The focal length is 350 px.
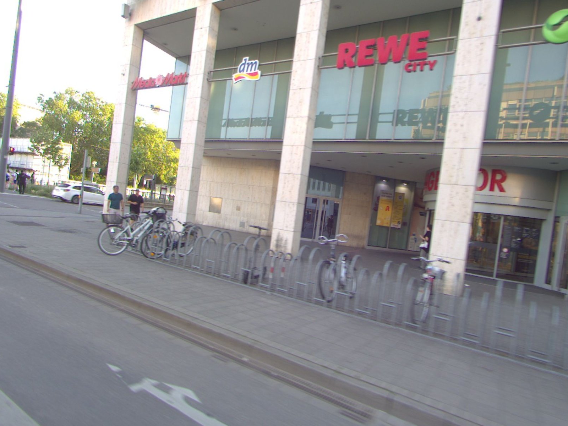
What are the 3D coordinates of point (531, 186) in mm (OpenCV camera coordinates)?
(8979, -922, 12571)

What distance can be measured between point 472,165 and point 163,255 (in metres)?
8.10

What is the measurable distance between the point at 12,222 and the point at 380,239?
19.7 meters

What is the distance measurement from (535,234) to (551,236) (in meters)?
0.54

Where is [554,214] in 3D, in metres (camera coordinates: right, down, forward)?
(9.78, 0.04, 12.49)

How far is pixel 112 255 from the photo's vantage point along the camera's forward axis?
27.6 feet

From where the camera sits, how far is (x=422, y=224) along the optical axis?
20.9 metres

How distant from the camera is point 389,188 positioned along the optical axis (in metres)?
23.3

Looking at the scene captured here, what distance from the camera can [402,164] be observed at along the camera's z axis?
15451mm

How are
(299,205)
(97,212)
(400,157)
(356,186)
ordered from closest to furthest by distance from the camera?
1. (299,205)
2. (400,157)
3. (356,186)
4. (97,212)

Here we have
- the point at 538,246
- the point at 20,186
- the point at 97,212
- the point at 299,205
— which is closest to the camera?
the point at 299,205

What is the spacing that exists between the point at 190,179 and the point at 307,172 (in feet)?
17.2

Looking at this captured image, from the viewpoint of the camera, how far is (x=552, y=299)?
10042mm

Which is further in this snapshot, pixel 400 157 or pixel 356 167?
pixel 356 167

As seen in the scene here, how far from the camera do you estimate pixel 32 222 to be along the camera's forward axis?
44.9 feet

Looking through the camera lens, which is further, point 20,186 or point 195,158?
point 20,186

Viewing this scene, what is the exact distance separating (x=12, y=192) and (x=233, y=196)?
20222 mm

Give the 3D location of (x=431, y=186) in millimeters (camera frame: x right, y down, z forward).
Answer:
(6527, -1100, 15400)

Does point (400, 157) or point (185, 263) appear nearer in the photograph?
point (185, 263)

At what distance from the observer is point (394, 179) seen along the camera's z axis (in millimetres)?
20478

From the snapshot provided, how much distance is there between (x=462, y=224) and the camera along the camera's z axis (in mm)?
8821

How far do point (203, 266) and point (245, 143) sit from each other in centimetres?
971

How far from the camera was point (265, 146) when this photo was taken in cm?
1688
